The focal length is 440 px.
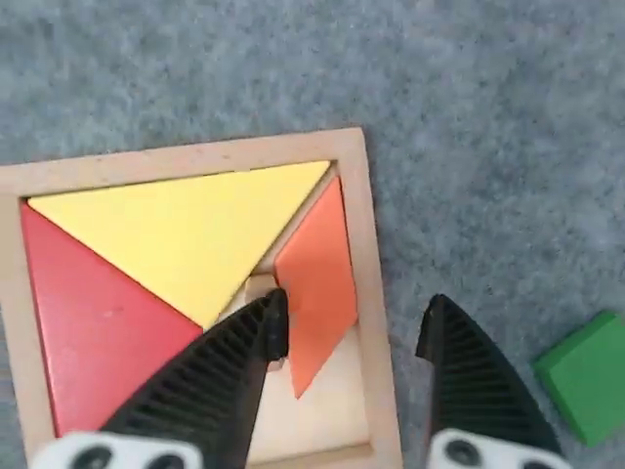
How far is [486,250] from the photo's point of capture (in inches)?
6.57

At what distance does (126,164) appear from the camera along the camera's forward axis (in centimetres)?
14.2

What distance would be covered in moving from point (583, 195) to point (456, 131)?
0.186 ft

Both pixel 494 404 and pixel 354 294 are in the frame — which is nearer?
pixel 494 404

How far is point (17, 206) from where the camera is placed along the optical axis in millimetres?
137

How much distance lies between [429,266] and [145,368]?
104 mm

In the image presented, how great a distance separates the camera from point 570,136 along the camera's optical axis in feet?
0.558

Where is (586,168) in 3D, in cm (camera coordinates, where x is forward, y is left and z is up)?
(17.1, -10.2, 2.6)

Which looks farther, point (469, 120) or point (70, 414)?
point (469, 120)

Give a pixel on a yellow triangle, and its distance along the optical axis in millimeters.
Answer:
[187,235], 144 millimeters

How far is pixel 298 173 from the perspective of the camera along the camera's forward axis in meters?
0.150

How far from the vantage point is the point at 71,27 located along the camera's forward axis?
0.147 meters

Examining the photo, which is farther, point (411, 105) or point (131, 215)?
point (411, 105)

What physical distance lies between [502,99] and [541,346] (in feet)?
0.313

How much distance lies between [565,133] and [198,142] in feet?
0.451

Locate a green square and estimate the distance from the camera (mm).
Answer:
(586, 375), 161 mm

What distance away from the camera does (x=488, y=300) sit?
167 mm

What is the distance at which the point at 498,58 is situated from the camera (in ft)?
0.544

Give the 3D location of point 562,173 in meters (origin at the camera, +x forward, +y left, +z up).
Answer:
(0.170, -0.093, 0.024)
